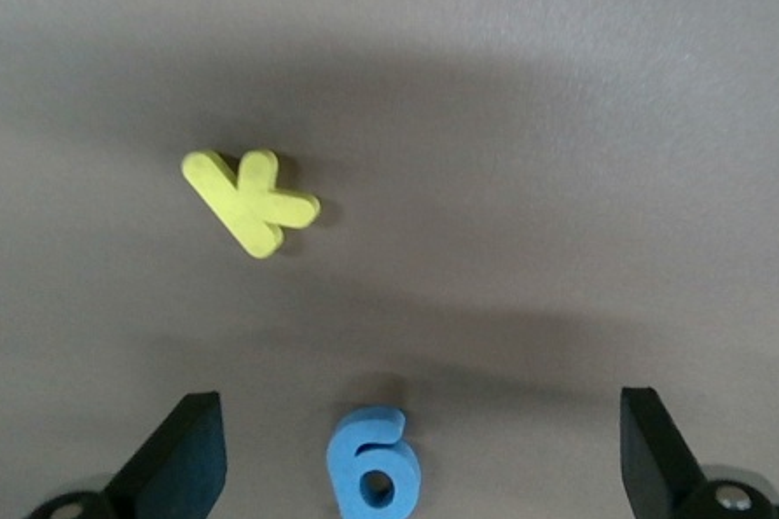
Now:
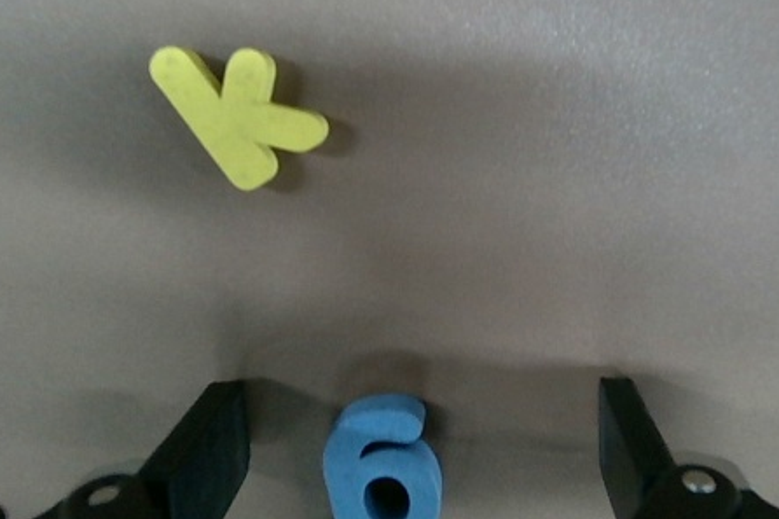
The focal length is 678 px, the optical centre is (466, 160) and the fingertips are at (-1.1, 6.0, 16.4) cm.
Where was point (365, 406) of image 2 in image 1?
[357, 417]
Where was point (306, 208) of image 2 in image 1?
[307, 265]
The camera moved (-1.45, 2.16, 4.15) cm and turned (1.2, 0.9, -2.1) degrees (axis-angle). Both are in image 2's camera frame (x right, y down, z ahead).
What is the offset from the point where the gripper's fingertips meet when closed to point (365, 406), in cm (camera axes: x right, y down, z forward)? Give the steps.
Match in image 1: (357, 417)
Lens distortion: small
Corrected for the turn = (357, 417) rotated by (-1.2, -0.9, 2.1) degrees = (335, 430)
Shift in x = 335 − 365 = -30 px
Pixels from centre = 335 − 466 = -131 px
Depth = (focal length × move right − pixels from centre × move ahead) ÷ shift = (678 × (-1.45) − (-131) × 4.15) ÷ (-30) = (-983.1 − (-543.65)) ÷ (-30) = -439.45 ÷ (-30) = 14.6 cm
Right of the camera = (x − centre x) × depth ÷ focal length = (365 − 466) × 14.6 ÷ 678 = -2.2 cm
Down from the camera = (y − centre y) × depth ÷ focal length = (406 − 160) × 14.6 ÷ 678 = 5.3 cm
From the fingertips = (right, down, depth) − fingertips = (-2.2, 5.3, 14.6) − (-1.1, 6.0, 16.4) = (-1.1, -0.7, -1.8) cm
Would closing now pinch that exact spot? yes
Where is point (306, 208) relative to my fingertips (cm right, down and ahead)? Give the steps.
Match in image 1: (307, 265)
Lens distortion: small
Corrected for the turn = (307, 265) rotated by (-1.2, -0.9, 2.1) degrees = (291, 274)
Shift in y = 274 − 208 = 66 px
Pixels from centre = 274 − 160 = 114 px
Depth = (focal length × move down − pixels from centre × move ahead) ÷ shift = (678 × 2.16 − 114 × 4.15) ÷ 66 = (1464.48 − 473.1) ÷ 66 = 991.38 ÷ 66 = 15.0 cm
Right of the camera = (x − centre x) × depth ÷ focal length = (306 − 466) × 15.0 ÷ 678 = -3.5 cm
Down from the camera = (y − centre y) × depth ÷ focal length = (208 − 160) × 15.0 ÷ 678 = 1.1 cm
From the fingertips = (right, down, depth) − fingertips = (-3.5, 1.1, 15.0) − (-1.1, 6.0, 16.4) = (-2.4, -4.9, -1.4) cm
Would closing now pinch that exact spot? no
